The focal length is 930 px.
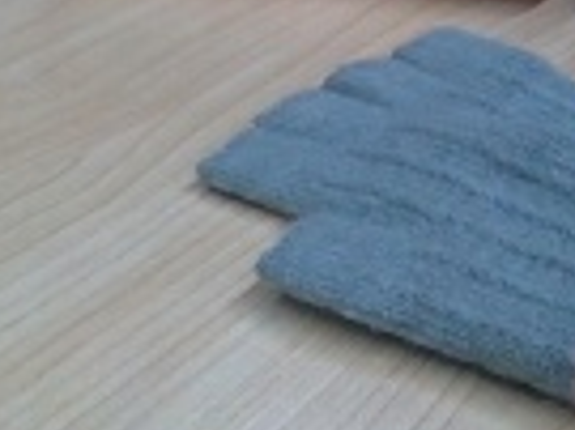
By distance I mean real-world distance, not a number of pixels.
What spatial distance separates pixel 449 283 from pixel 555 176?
0.044 m

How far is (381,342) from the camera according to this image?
0.185m

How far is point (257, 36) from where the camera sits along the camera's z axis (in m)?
0.301

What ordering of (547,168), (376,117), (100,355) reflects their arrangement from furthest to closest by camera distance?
1. (376,117)
2. (547,168)
3. (100,355)

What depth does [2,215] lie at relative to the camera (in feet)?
0.737

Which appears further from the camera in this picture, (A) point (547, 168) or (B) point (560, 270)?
(A) point (547, 168)

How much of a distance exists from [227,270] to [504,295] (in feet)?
0.197

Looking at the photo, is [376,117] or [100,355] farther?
[376,117]

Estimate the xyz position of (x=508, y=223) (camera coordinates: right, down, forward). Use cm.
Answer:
(4.7, 0.2, 20.1)

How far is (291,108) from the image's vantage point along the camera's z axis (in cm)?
24.0

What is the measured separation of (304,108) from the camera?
240 millimetres

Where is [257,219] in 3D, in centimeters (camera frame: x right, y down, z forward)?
(-0.7, 0.1, 21.9)

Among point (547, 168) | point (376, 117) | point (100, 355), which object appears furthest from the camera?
point (376, 117)

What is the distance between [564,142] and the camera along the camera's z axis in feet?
0.727

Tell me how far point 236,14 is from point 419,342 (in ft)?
0.552

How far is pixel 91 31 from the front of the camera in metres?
0.308

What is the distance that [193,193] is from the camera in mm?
229

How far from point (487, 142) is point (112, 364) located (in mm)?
104

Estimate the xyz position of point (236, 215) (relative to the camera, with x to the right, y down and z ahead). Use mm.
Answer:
(-12, 0, 222)

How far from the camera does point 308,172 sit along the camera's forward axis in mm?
223

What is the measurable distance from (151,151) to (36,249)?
47 millimetres

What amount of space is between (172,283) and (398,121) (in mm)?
74
